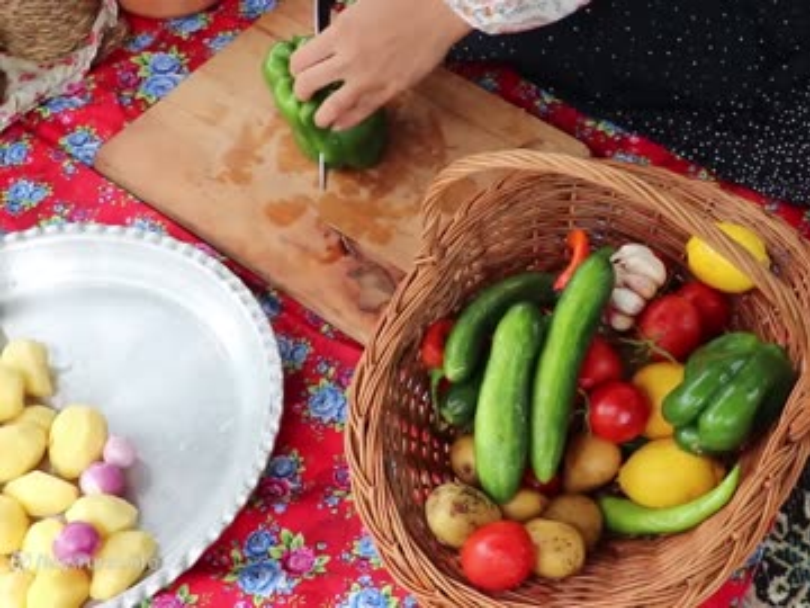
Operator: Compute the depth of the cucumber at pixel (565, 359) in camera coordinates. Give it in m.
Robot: 1.33m
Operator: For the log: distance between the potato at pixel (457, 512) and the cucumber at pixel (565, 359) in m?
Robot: 0.14m
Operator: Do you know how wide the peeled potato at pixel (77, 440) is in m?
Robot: 0.04m
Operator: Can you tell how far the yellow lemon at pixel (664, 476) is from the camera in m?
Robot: 1.32m
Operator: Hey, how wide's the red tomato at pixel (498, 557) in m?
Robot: 0.05m
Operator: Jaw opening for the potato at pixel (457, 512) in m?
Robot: 0.05m
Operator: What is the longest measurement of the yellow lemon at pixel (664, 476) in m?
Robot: 0.07m
